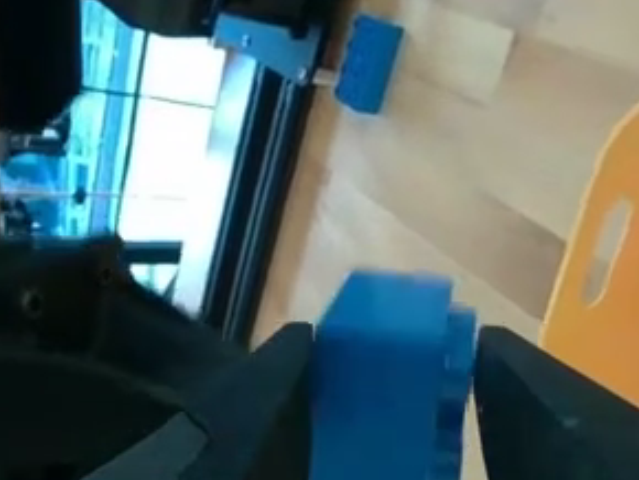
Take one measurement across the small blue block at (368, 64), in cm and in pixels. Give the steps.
Physical size ≈ 6.3 cm
Edges: (355, 108), (381, 21)
Size in the image = √((381 − 355)² + (108 − 21)²) = 91 px
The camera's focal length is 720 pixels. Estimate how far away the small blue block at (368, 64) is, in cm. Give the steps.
Depth = focal length × physical size / size in the image = 720 × 6.3 / 91 = 49.8 cm
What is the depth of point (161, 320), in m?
0.16
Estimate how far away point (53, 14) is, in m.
0.15
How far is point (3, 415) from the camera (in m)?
0.12
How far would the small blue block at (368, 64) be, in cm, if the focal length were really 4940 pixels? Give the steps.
Depth = focal length × physical size / size in the image = 4940 × 6.3 / 91 = 342.0 cm
